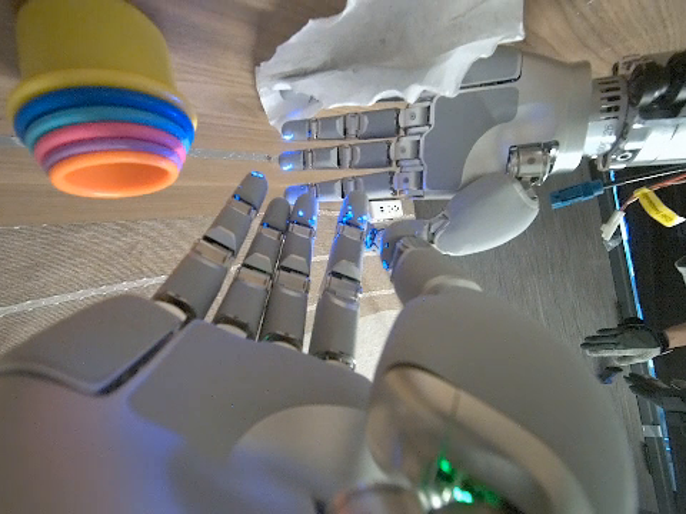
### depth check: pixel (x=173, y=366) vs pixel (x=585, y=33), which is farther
pixel (x=585, y=33)

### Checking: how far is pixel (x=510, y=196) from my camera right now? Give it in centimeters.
20.6 centimetres

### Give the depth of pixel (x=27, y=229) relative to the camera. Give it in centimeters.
40.2 centimetres

